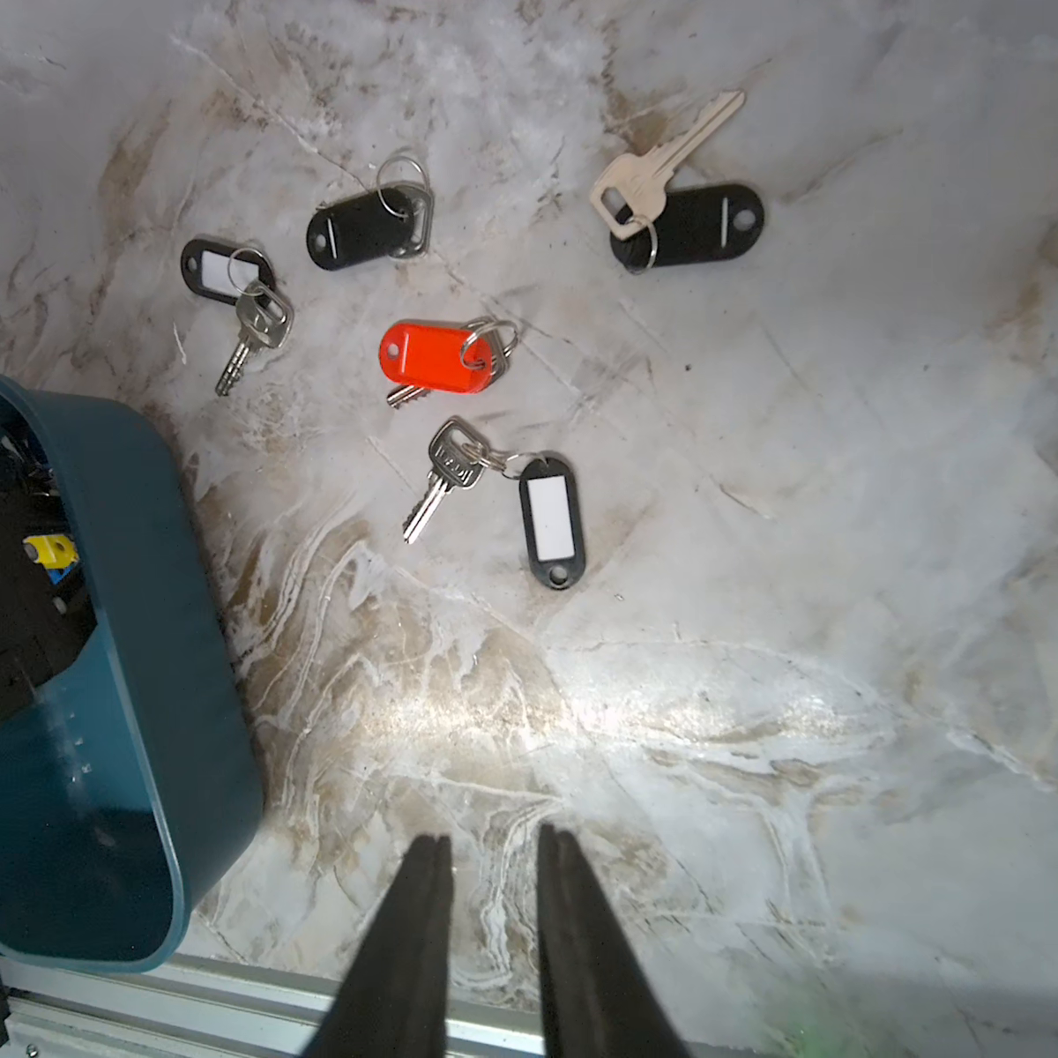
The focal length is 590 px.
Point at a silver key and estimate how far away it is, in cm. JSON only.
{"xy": [458, 468], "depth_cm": 23.8}
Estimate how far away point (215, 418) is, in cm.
27.5
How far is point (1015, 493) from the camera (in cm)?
18.1
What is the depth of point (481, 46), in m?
0.21
